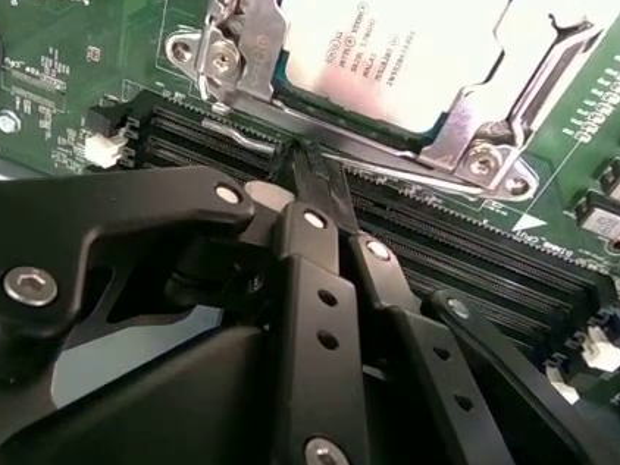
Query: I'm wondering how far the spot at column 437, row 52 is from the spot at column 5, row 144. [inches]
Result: 5.6 inches.
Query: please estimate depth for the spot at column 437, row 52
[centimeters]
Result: 13.1 centimeters.
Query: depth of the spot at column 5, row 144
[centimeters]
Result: 18.8 centimeters.
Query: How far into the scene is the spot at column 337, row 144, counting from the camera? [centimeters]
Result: 15.8 centimeters.
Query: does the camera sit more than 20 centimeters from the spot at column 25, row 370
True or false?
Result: False.
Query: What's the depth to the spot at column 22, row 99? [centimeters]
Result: 17.4 centimeters.
